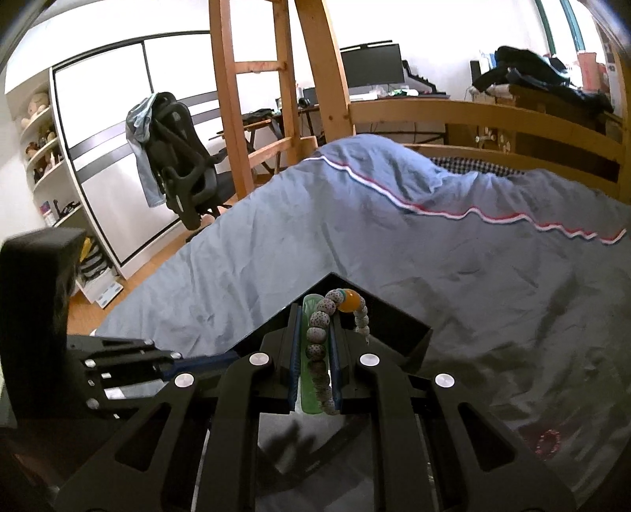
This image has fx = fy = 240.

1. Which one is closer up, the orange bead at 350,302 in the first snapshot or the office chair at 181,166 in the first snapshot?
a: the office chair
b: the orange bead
b
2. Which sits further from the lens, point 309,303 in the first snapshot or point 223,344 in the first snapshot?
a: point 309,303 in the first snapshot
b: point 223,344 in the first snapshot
b
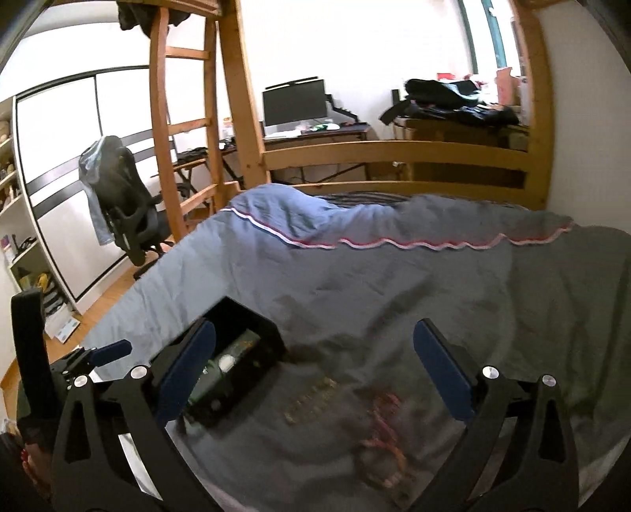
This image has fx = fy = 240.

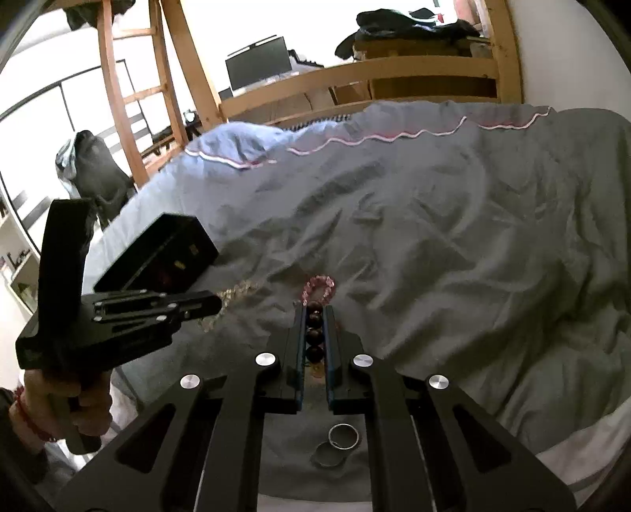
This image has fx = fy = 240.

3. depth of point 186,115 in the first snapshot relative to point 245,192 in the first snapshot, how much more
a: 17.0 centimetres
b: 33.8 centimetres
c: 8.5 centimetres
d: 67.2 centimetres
b
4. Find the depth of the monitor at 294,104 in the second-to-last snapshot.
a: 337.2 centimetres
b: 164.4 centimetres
b
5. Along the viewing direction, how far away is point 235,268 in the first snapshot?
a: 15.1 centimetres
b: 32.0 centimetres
b
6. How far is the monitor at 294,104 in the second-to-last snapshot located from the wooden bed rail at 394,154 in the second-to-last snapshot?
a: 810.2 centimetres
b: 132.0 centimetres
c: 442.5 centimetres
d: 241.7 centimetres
b
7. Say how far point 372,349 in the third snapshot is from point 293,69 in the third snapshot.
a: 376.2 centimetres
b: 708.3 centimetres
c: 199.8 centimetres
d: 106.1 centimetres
c
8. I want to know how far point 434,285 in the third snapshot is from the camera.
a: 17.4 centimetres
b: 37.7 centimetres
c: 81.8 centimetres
a
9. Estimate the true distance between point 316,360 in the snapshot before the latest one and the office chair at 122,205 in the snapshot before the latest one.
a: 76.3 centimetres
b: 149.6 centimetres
b
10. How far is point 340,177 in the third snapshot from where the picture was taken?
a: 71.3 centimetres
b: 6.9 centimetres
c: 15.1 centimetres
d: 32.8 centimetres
d
